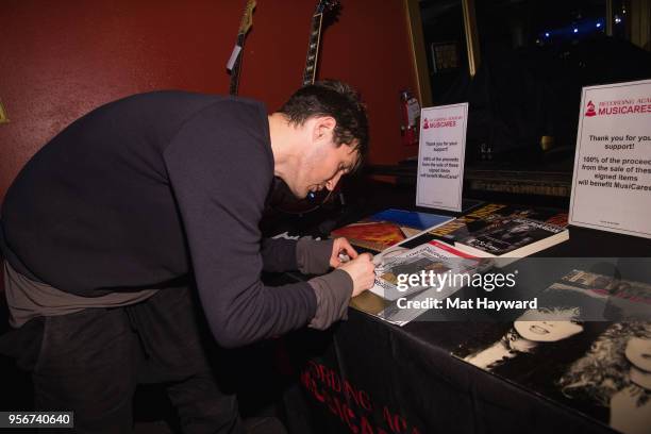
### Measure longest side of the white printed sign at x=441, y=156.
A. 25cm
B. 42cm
A

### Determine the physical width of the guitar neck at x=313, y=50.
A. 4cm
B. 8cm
A

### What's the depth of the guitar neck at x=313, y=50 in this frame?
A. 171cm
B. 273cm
A

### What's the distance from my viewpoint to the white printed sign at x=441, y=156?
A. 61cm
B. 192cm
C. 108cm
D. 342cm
C

